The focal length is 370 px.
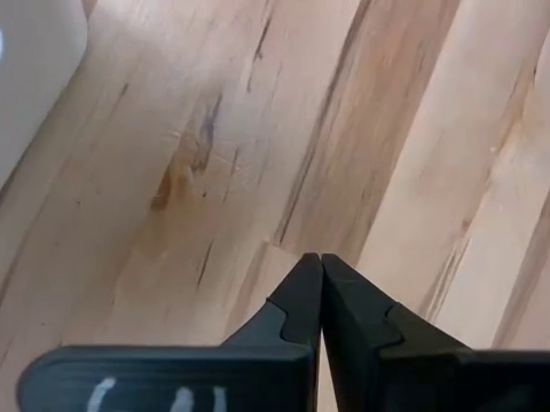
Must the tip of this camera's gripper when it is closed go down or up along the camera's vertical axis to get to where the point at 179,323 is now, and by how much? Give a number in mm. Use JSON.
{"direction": "down", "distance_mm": 24}

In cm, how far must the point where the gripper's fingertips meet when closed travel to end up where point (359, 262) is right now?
5.4

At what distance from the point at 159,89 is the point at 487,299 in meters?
0.175

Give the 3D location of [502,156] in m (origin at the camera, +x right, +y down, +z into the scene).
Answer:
(0.111, -0.024, 0.175)

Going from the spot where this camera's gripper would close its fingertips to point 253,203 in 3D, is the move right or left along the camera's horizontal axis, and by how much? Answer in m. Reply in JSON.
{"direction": "left", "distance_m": 0.023}

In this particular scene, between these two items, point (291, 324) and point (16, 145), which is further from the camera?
point (16, 145)

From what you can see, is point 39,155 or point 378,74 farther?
point 378,74

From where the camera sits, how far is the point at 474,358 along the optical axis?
35mm

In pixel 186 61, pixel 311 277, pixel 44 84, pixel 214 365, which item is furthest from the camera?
pixel 186 61

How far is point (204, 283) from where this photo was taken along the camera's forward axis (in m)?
0.143

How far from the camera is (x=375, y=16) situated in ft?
0.509

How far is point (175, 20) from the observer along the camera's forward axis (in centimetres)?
13.6

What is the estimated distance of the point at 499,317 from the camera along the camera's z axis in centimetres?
17.8

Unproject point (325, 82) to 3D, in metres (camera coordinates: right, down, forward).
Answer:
(0.021, -0.050, 0.151)

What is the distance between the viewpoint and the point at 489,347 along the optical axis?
0.183 m

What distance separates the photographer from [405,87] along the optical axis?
16.0cm

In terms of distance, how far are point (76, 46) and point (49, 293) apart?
3.26 inches

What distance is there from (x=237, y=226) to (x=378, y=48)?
9.6 centimetres

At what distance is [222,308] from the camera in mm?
145

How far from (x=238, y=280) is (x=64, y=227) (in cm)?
6.4

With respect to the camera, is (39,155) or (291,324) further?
(39,155)

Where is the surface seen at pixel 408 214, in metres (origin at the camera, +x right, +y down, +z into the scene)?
(0.060, 0.004, 0.163)

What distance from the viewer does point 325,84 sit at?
15.1 cm

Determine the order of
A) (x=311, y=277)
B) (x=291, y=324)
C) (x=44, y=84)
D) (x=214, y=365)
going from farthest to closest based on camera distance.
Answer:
(x=44, y=84), (x=311, y=277), (x=291, y=324), (x=214, y=365)

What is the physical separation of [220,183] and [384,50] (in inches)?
3.55

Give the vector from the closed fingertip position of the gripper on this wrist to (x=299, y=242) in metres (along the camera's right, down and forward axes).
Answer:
(-0.005, -0.006, 0.042)
